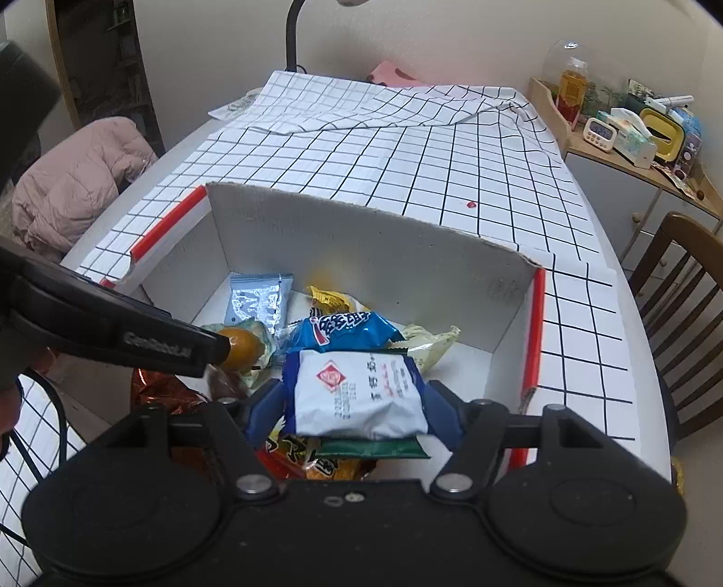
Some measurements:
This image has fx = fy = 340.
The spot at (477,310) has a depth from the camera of 25.6 centimeters.
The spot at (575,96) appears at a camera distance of 57.9 centimeters.
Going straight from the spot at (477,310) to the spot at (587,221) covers 33.6 centimeters.
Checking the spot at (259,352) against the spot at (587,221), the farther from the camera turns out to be the spot at (587,221).
